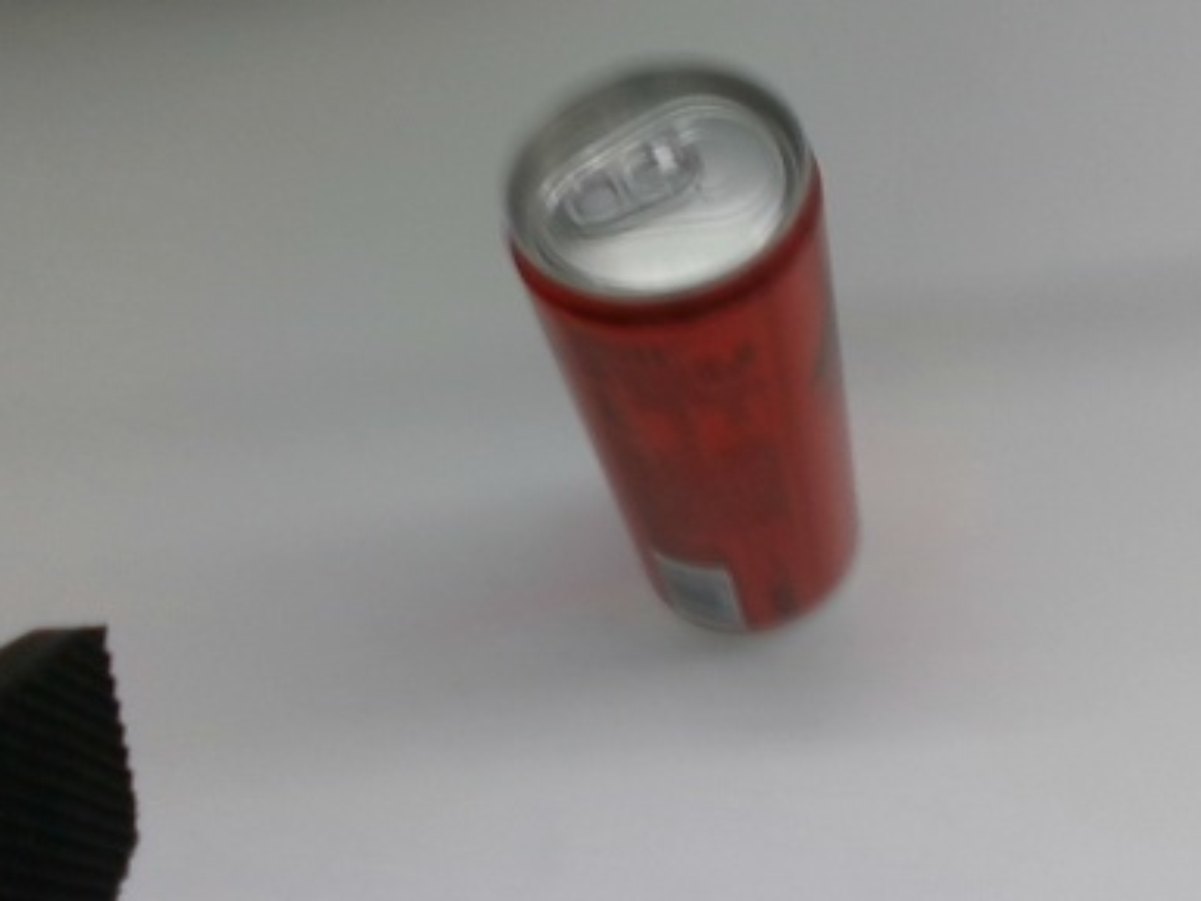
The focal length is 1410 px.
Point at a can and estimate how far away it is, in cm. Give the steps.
Location: (669, 182)
Edge pixels: (574, 402), (830, 295)
Apparent size = √((830 − 574)² + (402 − 295)²) = 277 px
Real size ≈ 5.1 cm
Depth = focal length × real size / apparent size = 1410 × 5.1 / 277 = 26.0 cm
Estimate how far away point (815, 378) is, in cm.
26.0
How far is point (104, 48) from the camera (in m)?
0.532
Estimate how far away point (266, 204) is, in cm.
47.0
